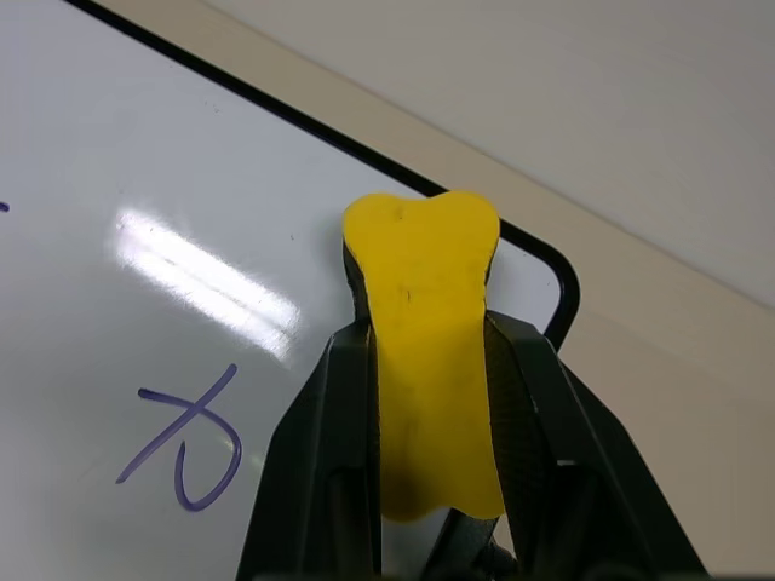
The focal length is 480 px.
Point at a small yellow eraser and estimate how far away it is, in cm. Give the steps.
Position in the image: (424, 253)
Opposite edges: (420, 199), (429, 510)
Size in pixels = √((429 - 420)² + (510 - 199)²) = 311 px
True size ≈ 6.7 cm
Depth = focal length · true size / size in pixels = 480 · 6.7 / 311 = 10.3 cm
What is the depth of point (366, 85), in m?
0.158
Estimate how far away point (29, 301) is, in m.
0.124
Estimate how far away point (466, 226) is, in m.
0.110
